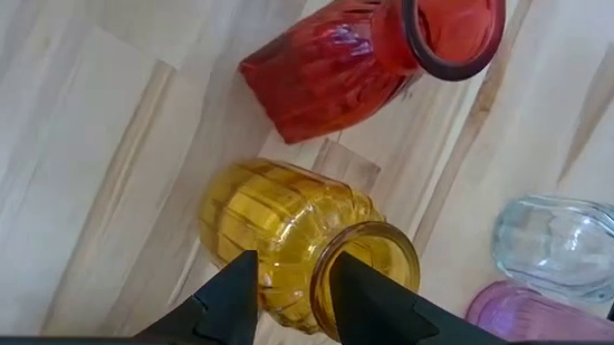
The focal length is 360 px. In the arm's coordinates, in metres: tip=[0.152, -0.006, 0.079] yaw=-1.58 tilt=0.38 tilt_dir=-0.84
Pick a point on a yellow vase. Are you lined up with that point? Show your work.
Yellow vase: pixel (284, 212)
Going straight down, the gripper lands at: (298, 267)
Offset right in the image ≈ -0.001 m
Offset up in the image ≈ 0.016 m
Image right, in the arm's axes = (cos(yaw), sin(yaw)) = (cos(-1.58), sin(-1.58)) = (-0.009, -1.000)
Image up, in the arm's axes = (-sin(yaw), cos(yaw)) = (1.000, -0.009)
Move = offset right × image right + offset up × image up = -0.001 × (-0.009, -1.000) + 0.016 × (1.000, -0.009) = (0.016, 0.001) m
Target = tip + move = (0.152, -0.006) + (0.016, 0.001) = (0.168, -0.005) m
Distance to move = √(0.016² + 0.001²) = 0.016 m
Lined up (within 0.02 m)? 0.016 < 0.02, so yes
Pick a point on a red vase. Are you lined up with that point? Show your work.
Red vase: pixel (332, 70)
Going straight down, the gripper lands at: (298, 267)
Offset right in the image ≈ 0.022 m
Offset up in the image ≈ 0.066 m
Image right, in the arm's axes = (cos(yaw), sin(yaw)) = (cos(-1.58), sin(-1.58)) = (-0.009, -1.000)
Image up, in the arm's axes = (-sin(yaw), cos(yaw)) = (1.000, -0.009)
Move = offset right × image right + offset up × image up = 0.022 × (-0.009, -1.000) + 0.066 × (1.000, -0.009) = (0.066, -0.023) m
Target = tip + move = (0.152, -0.006) + (0.066, -0.023) = (0.218, -0.029) m
Distance to move = √(0.066² + (-0.023)²) = 0.070 m
Lined up (within 0.02 m)? 0.070 ≥ 0.02, so no
